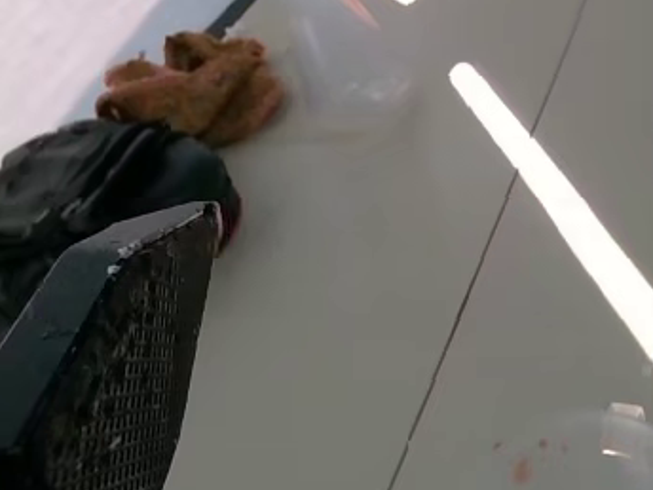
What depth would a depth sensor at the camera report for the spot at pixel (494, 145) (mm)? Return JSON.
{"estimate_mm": 479}

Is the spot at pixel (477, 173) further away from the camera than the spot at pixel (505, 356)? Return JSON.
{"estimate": true}

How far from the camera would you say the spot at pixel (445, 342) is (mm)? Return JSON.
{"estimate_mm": 390}

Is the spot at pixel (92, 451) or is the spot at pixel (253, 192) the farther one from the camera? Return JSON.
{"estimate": "spot at pixel (253, 192)"}

